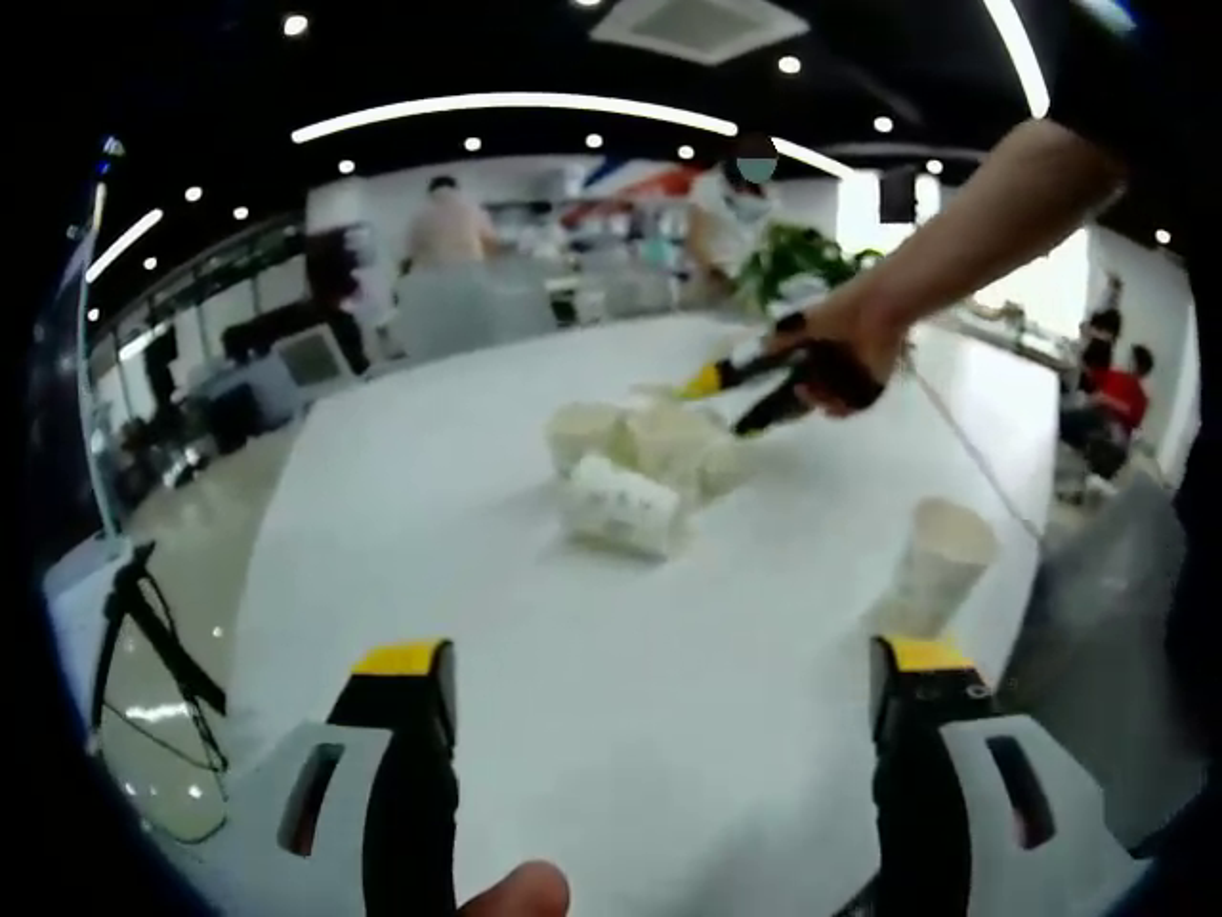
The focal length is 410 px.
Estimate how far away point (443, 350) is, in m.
0.98
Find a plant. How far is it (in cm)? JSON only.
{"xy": [795, 249], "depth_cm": 70.7}
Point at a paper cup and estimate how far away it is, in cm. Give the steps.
Pixel: (613, 507)
Endpoints: (609, 545), (641, 476)
Span in pixels = √((641 − 609)² + (545 − 476)²) = 76 px
Real span ≈ 6.2 cm
Distance = focal length × real span ÷ span in pixels = 410 × 6.2 ÷ 76 = 33.4 cm
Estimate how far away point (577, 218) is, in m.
4.39
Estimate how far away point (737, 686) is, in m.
0.22
